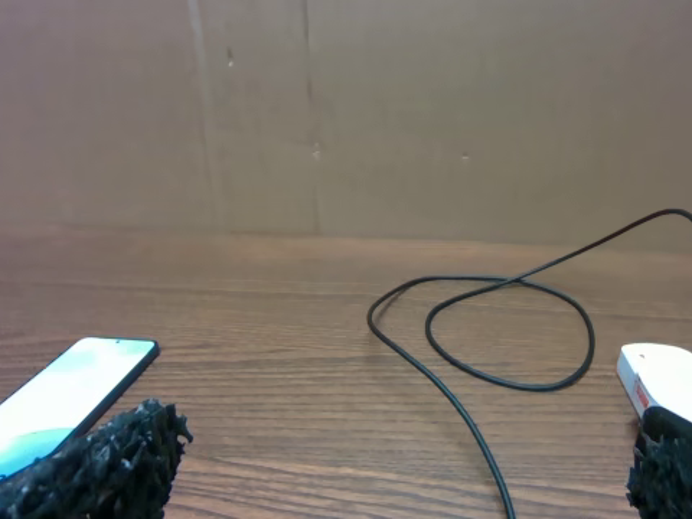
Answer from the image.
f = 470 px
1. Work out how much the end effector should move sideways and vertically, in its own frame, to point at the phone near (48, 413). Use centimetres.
26.2 centimetres to the left and 16.9 centimetres down
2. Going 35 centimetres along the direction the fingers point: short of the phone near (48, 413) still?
No
